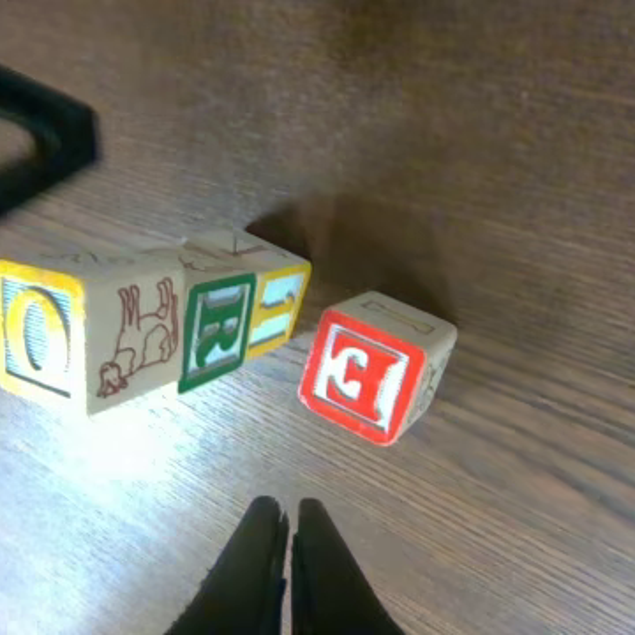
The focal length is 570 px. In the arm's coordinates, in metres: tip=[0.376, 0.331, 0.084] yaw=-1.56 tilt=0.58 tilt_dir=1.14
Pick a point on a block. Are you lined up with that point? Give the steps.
Block: at (385, 343)
Going straight down, the gripper lands at: (405, 413)
Gap right in the picture ~ -0.006 m
Gap up in the picture ~ 0.018 m
Picture right, in the arm's axes = (cos(yaw), sin(yaw)) = (cos(-1.56), sin(-1.56)) = (0.011, -1.000)
Picture up, in the arm's axes = (-sin(yaw), cos(yaw)) = (1.000, 0.011)
Move = gap right * picture right + gap up * picture up = -0.006 * (0.011, -1.000) + 0.018 * (1.000, 0.011) = (0.018, 0.006) m
Goal = tip + move = (0.376, 0.331) + (0.018, 0.006) = (0.394, 0.337) m
Distance to move = sqrt(0.018**2 + 0.006**2) = 0.019 m
Lined up (within 0.02 m)? 0.019 < 0.02, so yes
